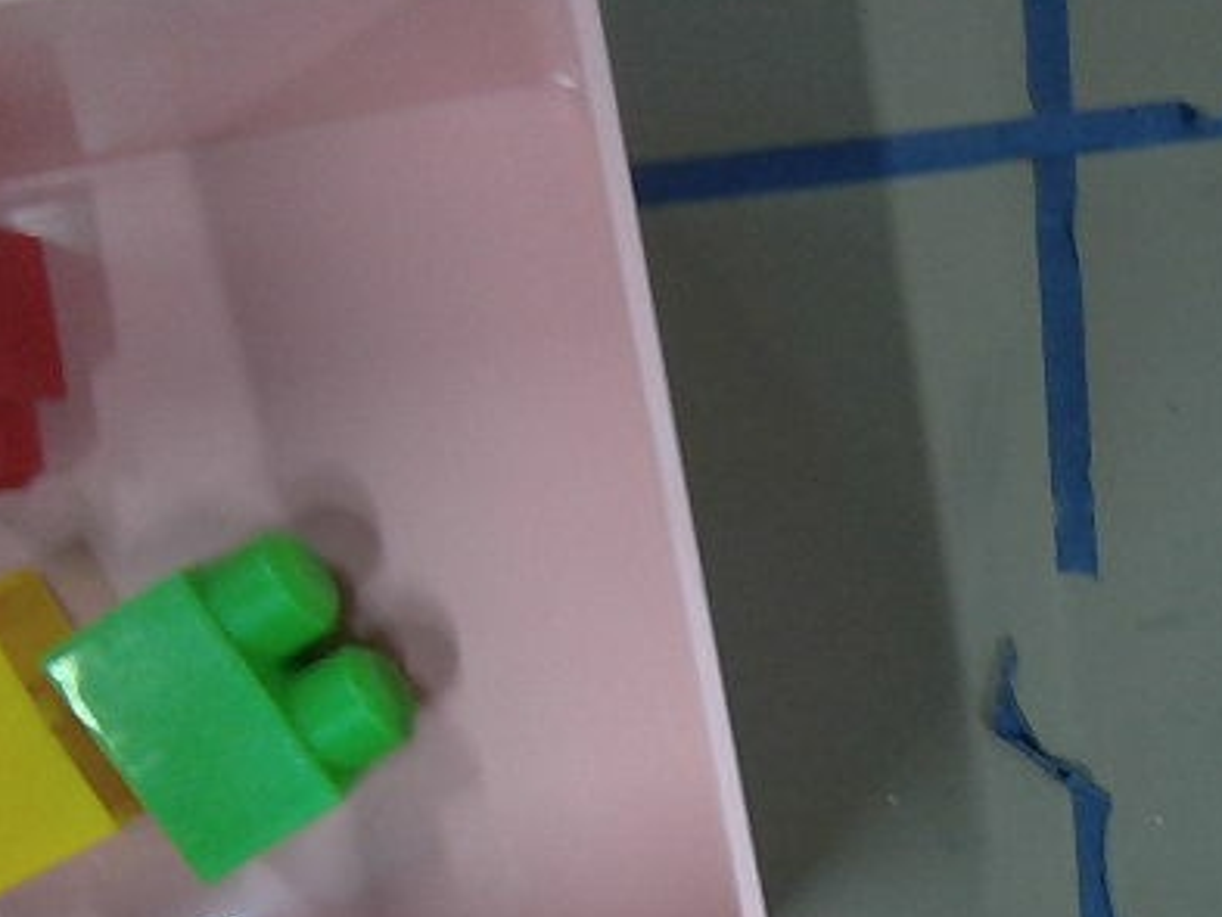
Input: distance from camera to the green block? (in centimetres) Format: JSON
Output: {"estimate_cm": 32.1}
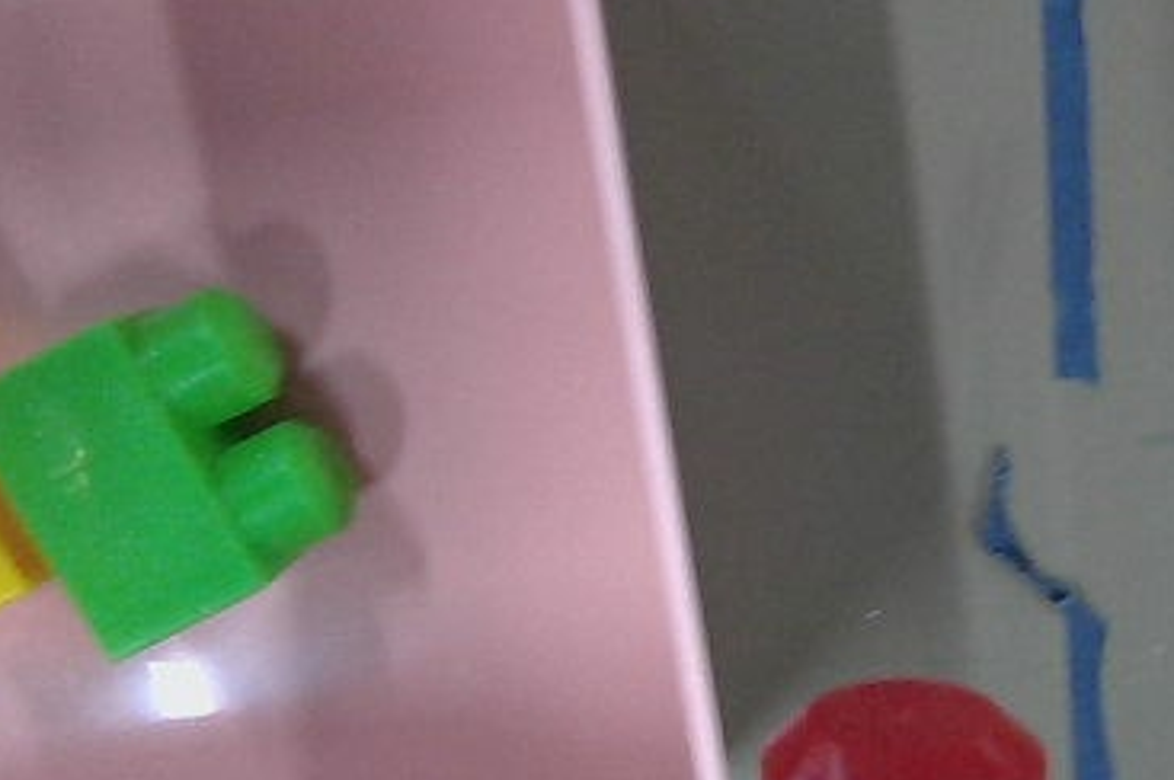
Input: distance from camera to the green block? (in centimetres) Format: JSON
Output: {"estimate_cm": 30.5}
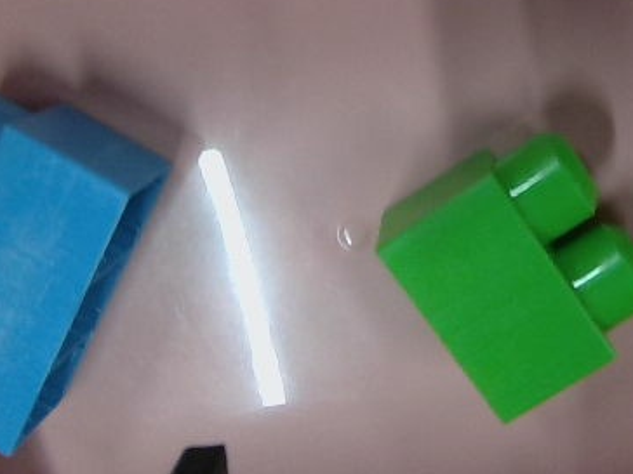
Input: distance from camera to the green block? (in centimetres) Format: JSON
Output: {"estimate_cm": 21.8}
